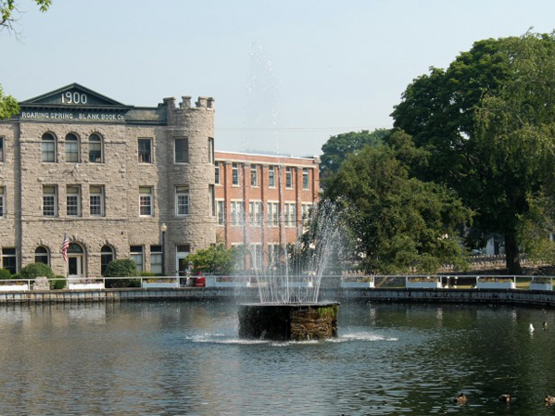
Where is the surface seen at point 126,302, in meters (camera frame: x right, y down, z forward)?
(-8.74, 5.48, 60.12)

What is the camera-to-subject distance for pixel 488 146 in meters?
56.5

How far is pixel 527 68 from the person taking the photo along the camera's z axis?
158 feet

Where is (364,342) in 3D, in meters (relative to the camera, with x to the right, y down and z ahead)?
(2.77, 4.29, 33.54)

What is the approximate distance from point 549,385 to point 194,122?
1984 inches

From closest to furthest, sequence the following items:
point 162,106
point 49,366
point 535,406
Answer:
point 535,406
point 49,366
point 162,106

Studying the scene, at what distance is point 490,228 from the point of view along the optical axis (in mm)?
65784

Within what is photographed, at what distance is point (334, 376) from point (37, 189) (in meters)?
46.6

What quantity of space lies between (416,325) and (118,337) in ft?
37.9

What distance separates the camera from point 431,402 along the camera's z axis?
22076 mm

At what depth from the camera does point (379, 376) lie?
2592 cm

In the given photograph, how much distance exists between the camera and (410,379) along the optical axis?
83.6 feet

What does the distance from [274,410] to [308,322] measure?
40.8 ft

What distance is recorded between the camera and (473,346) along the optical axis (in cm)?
3226

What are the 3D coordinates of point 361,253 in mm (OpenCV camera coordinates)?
(4833, 2611, 60429)

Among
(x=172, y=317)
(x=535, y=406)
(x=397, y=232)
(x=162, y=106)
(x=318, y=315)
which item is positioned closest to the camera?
(x=535, y=406)

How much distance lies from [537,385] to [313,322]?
34.7 ft

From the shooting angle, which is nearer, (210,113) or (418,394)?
(418,394)

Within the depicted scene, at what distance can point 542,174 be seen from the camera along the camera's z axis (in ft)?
162

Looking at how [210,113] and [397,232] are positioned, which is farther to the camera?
[210,113]

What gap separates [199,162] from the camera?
238 ft

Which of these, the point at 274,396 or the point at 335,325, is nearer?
the point at 274,396

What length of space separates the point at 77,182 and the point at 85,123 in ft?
13.3
